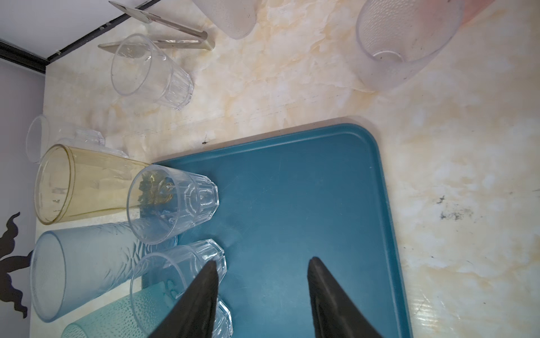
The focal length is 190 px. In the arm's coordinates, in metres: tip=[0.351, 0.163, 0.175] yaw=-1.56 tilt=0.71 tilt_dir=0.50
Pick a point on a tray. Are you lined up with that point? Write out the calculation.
Tray: at (304, 206)
Where the gripper would land, going straight down: (311, 224)
Offset right in the image ≈ -0.008 m
Offset up in the image ≈ 0.022 m
Image right, in the arm's axes = (cos(yaw), sin(yaw)) = (cos(-1.56), sin(-1.56)) = (0.011, -1.000)
Image up, in the arm's axes = (-sin(yaw), cos(yaw)) = (1.000, 0.011)
Move = offset right × image right + offset up × image up = -0.008 × (0.011, -1.000) + 0.022 × (1.000, 0.011) = (0.022, 0.008) m
New position = tip + move = (0.351, 0.163) + (0.022, 0.008) = (0.373, 0.171) m
Length of the move = √(0.022² + 0.008²) = 0.023 m
Lined up (within 0.02 m)? 0.023 ≥ 0.02, so no
